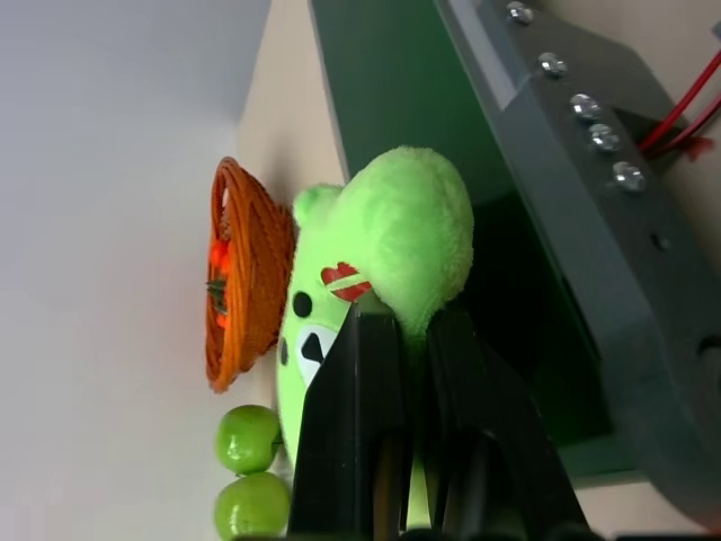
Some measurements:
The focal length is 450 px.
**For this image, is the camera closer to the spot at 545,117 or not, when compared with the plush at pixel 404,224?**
No.

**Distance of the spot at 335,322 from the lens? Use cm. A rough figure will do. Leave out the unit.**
11

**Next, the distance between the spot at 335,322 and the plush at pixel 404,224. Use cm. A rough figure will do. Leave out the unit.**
4

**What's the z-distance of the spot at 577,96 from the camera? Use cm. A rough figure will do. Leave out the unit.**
11

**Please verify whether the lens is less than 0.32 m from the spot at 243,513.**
No.

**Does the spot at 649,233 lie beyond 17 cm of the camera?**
No.

